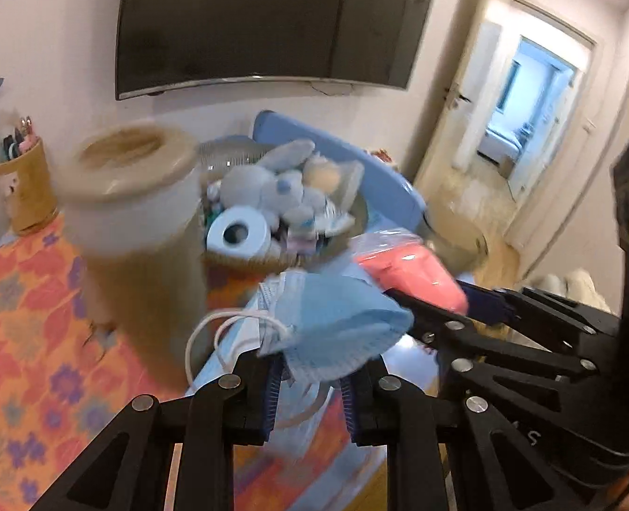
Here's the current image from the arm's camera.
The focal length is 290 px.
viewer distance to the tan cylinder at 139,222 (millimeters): 93
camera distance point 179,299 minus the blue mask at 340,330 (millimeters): 50
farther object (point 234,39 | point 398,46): point 398,46
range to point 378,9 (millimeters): 521
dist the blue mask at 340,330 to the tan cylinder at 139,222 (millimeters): 81
